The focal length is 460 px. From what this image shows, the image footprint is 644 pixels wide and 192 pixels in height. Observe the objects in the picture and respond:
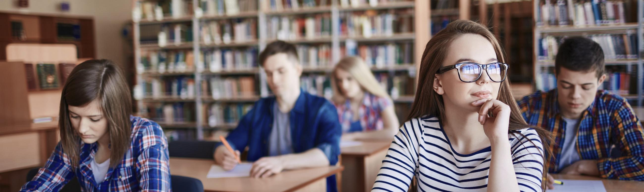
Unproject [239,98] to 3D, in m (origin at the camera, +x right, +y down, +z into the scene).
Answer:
(-1.04, 0.03, 5.84)

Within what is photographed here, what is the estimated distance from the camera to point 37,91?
12.2 feet

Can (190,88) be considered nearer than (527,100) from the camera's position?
No

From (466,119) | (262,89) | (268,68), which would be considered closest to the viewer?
(466,119)

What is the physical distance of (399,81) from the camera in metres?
5.07

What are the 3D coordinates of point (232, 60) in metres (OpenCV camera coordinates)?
(-1.15, -0.45, 5.93)

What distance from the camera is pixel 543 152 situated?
1210 mm

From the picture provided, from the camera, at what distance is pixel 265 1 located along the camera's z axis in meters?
5.57

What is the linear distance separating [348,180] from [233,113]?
330cm

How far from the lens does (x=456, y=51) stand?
3.98 feet

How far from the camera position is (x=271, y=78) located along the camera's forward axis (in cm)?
236

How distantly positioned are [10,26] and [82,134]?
6980mm

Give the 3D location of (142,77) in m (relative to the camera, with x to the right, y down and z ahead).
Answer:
(-2.57, -0.27, 6.60)

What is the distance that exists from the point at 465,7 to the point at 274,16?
2238mm

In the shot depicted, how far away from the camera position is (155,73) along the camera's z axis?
21.1ft

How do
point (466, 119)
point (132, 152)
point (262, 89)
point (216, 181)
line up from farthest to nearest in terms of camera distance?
point (262, 89) → point (216, 181) → point (132, 152) → point (466, 119)

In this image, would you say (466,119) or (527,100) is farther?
(527,100)

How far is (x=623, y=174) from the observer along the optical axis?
1.73 meters

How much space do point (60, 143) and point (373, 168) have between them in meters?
1.78

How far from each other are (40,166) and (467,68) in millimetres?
2986

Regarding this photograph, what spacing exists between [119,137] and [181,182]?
0.26 meters

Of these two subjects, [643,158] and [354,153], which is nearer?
[643,158]

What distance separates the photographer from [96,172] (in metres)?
1.63
